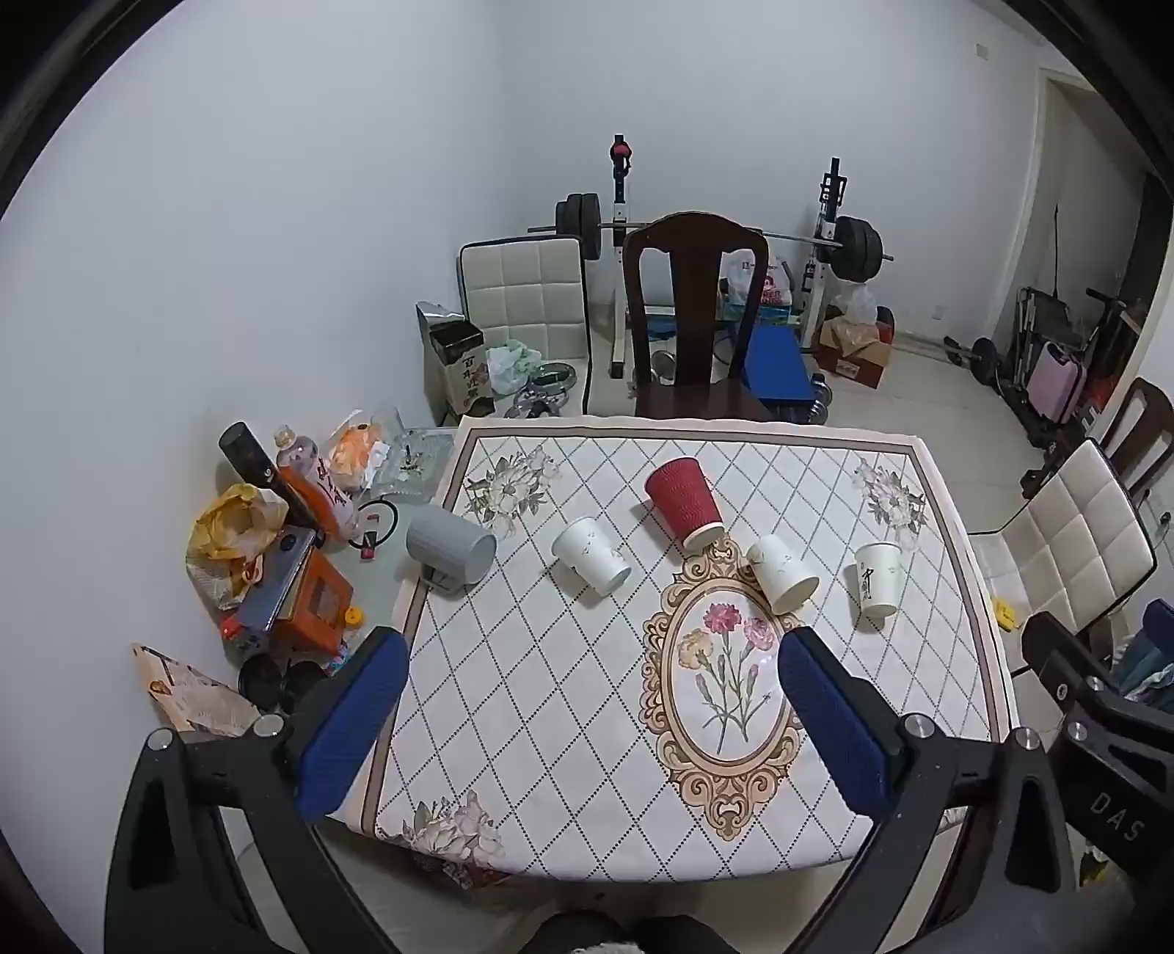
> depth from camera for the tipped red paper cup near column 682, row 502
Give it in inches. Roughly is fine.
Approximately 23 inches.
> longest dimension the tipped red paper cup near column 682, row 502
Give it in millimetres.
Approximately 128 millimetres.
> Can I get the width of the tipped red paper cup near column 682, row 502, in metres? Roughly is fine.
Approximately 0.07 metres.
